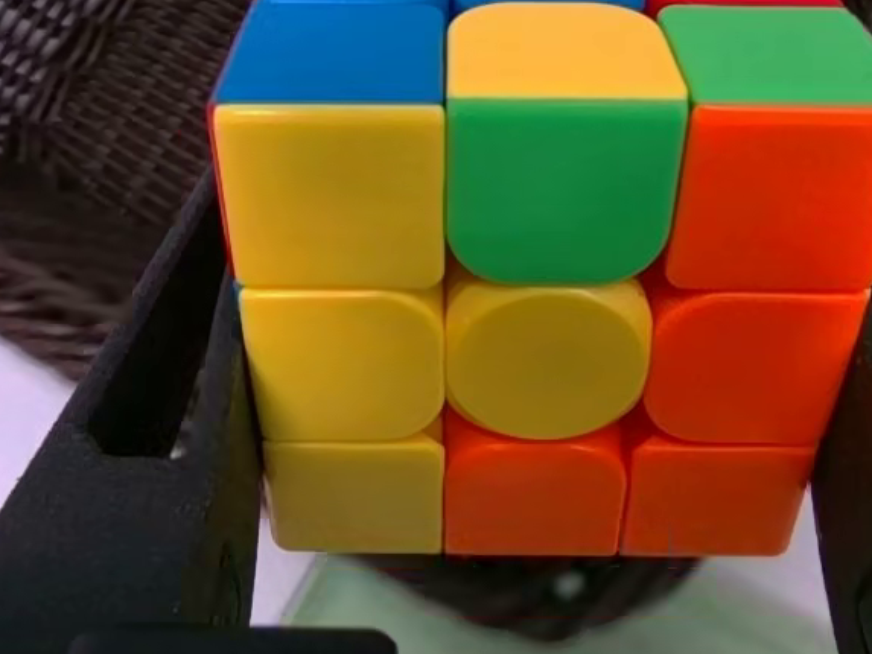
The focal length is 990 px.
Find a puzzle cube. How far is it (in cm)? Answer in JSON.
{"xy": [563, 81], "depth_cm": 8.3}
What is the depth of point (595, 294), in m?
0.09
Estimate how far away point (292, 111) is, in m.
0.08
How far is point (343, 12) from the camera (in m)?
0.09
